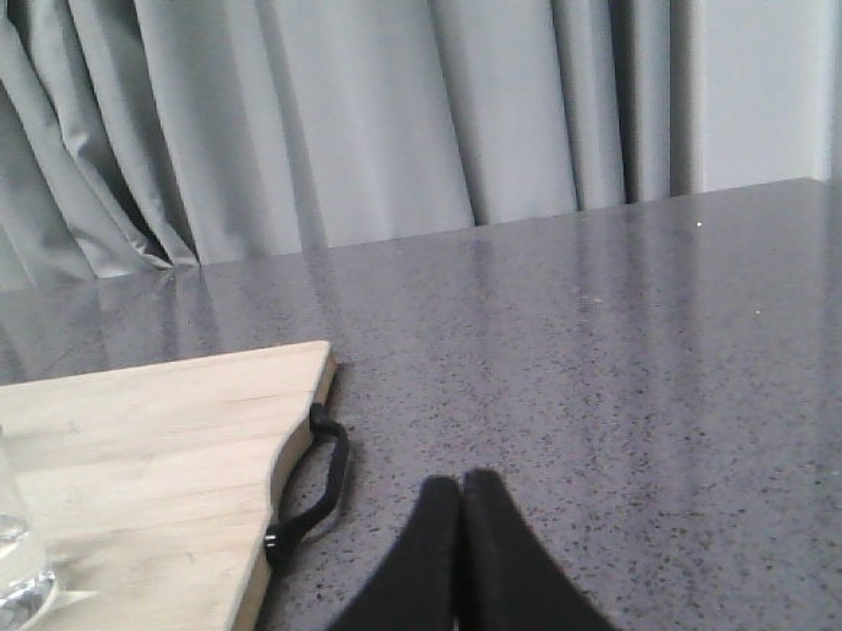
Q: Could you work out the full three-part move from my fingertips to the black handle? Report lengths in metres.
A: 0.067 m left, 0.092 m down and 0.123 m forward
